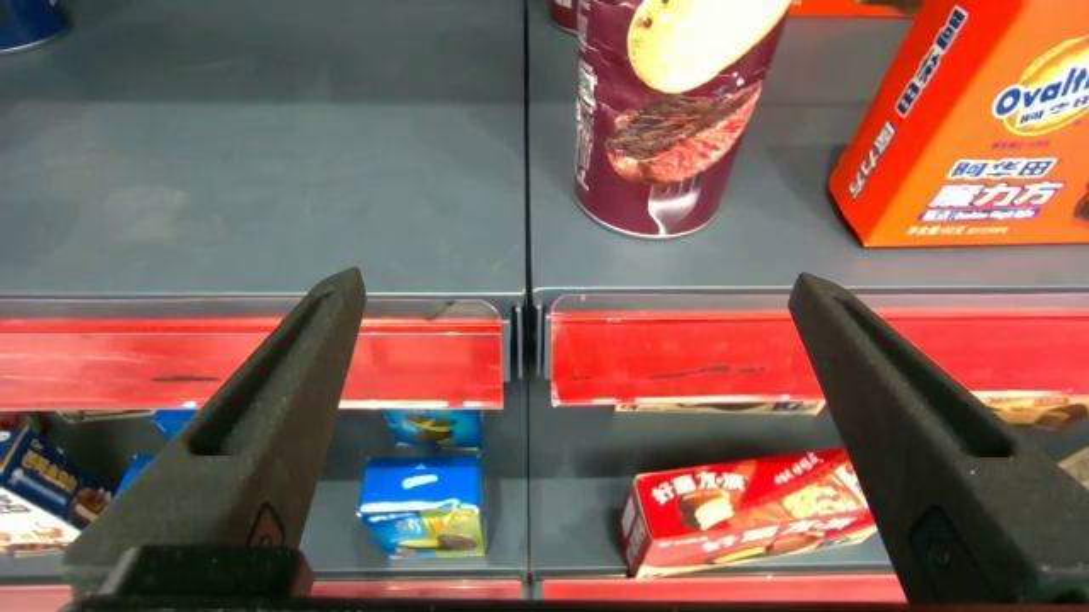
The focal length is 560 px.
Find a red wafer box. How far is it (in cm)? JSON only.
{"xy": [758, 509], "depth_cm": 46.4}
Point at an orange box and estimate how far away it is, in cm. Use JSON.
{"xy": [962, 170], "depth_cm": 20.3}
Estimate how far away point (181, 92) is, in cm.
30.4
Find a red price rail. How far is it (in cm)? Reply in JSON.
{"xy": [96, 354], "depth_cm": 21.8}
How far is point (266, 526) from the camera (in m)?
0.08
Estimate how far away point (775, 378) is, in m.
0.22
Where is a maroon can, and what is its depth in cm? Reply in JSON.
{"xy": [674, 53], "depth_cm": 17.7}
